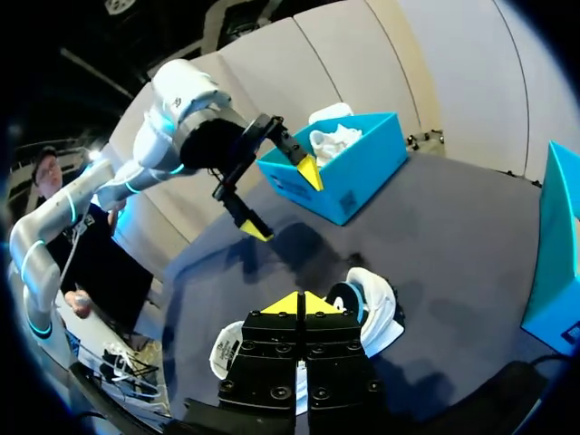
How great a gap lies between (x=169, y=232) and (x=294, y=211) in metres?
1.734

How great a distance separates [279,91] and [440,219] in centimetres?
181.1

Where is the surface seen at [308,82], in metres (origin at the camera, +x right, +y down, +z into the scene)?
(0.060, -1.369, 1.503)

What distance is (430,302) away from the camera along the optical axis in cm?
21.2

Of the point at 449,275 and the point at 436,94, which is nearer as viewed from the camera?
the point at 449,275

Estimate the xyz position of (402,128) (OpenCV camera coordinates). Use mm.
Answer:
(1179, -1114, 1822)

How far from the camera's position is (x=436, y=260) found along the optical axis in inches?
9.77

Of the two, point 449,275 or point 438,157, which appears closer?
point 449,275

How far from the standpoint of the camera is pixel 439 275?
0.230 meters

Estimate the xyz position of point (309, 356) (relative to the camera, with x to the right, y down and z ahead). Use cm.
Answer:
(0.3, 5.2, 6.1)

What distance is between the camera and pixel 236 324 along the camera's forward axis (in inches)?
6.06

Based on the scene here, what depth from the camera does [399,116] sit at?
172.7 cm

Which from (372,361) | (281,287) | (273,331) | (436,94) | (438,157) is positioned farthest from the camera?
(436,94)

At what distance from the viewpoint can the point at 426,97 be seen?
142.1cm

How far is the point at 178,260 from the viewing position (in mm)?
747

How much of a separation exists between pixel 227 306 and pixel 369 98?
2148 millimetres

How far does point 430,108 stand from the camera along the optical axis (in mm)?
1485

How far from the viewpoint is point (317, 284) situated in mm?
336

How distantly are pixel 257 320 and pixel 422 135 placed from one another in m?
2.577

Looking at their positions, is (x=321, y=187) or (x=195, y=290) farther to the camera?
(x=195, y=290)

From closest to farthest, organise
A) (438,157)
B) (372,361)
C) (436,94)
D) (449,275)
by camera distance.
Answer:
(372,361), (449,275), (438,157), (436,94)

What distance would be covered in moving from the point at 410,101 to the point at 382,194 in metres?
2.028

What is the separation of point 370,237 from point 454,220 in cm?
17.4
